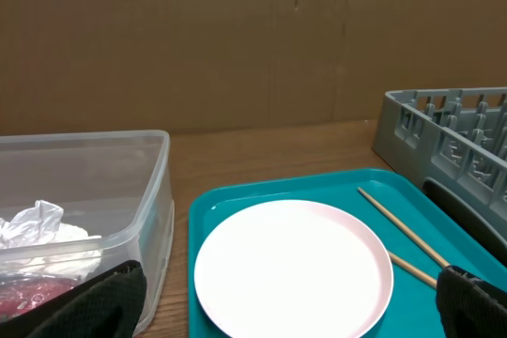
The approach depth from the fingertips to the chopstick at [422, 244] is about 20.0 cm.
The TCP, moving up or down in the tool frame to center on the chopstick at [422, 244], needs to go 15.4 cm down.
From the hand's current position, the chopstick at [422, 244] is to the right.
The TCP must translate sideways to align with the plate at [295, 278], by 0.3 cm to the right.
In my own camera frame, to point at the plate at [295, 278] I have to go down.
